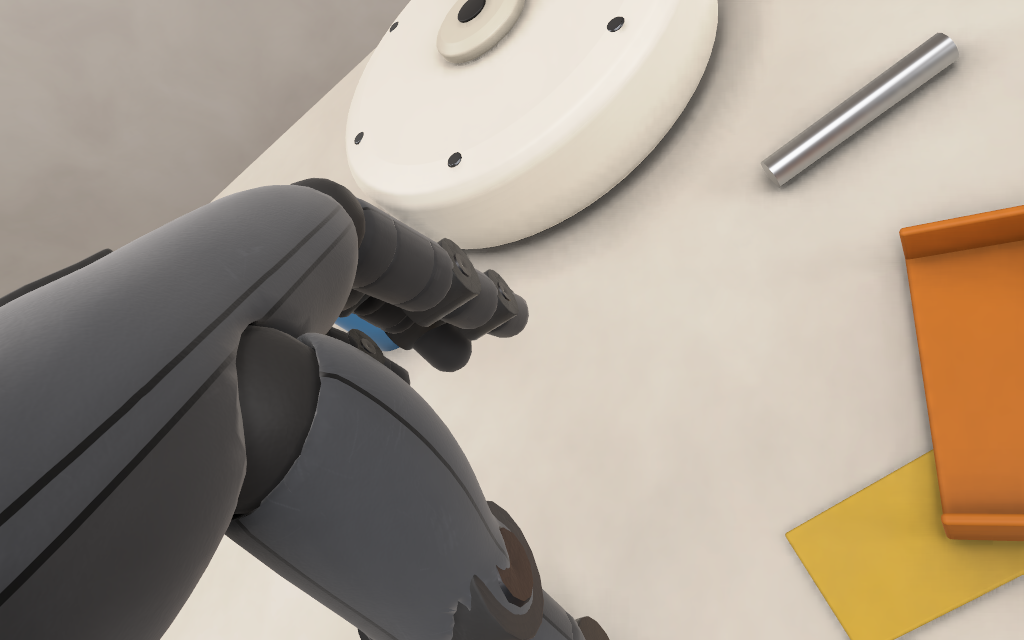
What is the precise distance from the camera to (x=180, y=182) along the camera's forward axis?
2.518 meters

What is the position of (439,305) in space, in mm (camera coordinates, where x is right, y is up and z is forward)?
(-19, 4, 172)

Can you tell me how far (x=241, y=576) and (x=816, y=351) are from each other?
1.559 feet

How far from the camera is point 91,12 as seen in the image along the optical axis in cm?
206.3

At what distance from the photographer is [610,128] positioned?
46.6cm

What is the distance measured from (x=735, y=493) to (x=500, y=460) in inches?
6.37

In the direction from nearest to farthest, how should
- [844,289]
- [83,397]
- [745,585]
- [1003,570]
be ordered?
[83,397] < [1003,570] < [745,585] < [844,289]

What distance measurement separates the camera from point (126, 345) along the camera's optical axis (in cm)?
6.9

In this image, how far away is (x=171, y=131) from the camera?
238.0 cm

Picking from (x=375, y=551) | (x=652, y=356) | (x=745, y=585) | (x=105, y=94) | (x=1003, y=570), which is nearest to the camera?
(x=375, y=551)

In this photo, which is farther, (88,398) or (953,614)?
(953,614)

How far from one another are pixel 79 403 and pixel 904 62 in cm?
46.3

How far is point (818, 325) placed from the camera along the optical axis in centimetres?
37.7

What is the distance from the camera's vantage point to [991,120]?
0.375m

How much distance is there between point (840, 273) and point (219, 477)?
1.257 feet

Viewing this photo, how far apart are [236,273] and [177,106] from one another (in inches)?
102.62

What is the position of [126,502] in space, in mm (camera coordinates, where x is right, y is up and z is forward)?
(-34, -16, 60)

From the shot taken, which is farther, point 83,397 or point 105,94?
point 105,94

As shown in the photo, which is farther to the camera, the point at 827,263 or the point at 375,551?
the point at 827,263

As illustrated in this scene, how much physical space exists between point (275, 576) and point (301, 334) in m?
0.504

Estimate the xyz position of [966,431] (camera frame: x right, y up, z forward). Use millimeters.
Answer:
(207, -51, 307)

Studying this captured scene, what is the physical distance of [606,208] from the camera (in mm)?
513

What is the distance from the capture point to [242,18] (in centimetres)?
219.9
